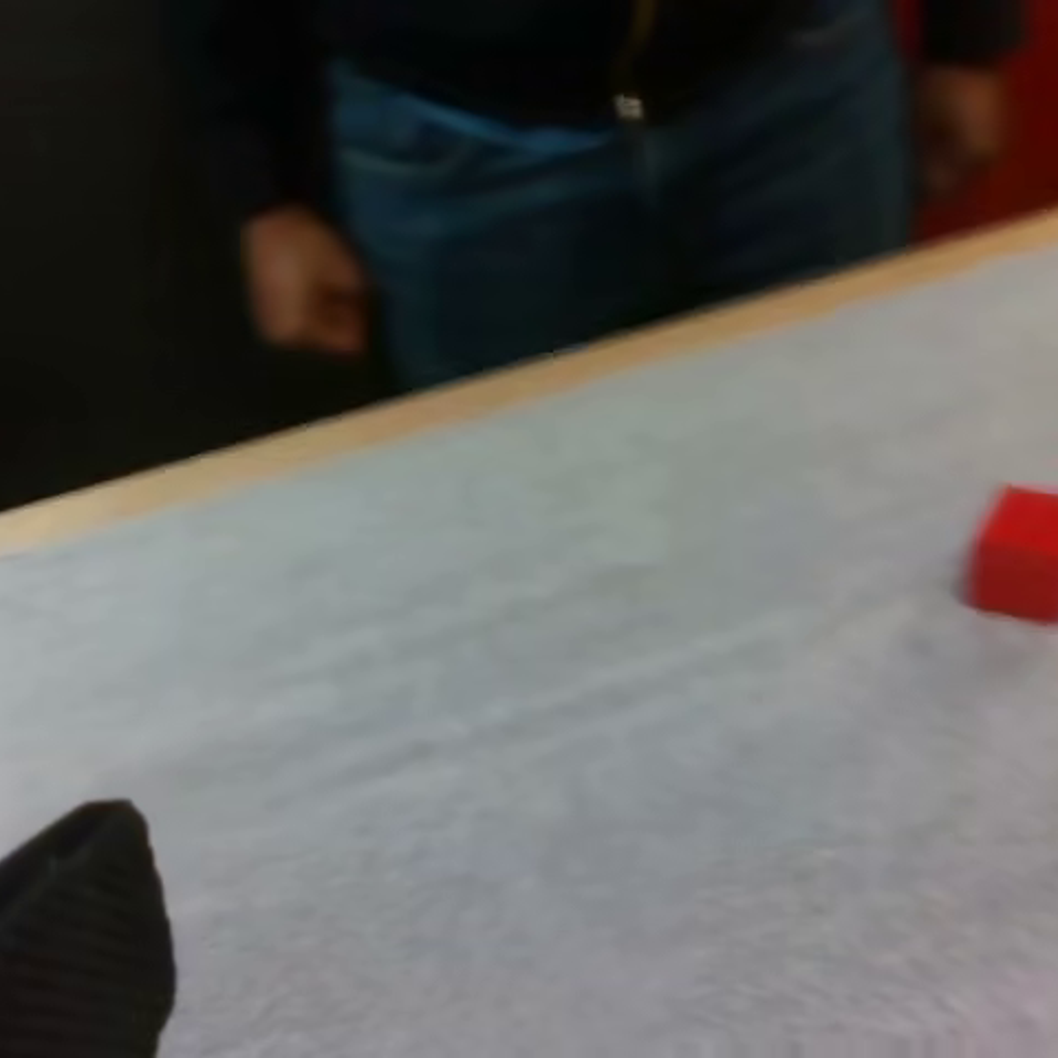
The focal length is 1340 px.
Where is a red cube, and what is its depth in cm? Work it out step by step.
Position in the image: (1030, 549)
Edges: (1018, 618), (1043, 490)
Apparent size = sqrt((1043 - 1018)^2 + (618 - 490)^2) = 130 px
Physical size: about 5.0 cm
Distance = focal length * physical size / apparent size = 1340 * 5.0 / 130 = 51.5 cm
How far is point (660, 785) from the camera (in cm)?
46.5
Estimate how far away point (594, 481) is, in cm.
61.2
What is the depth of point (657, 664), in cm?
50.7
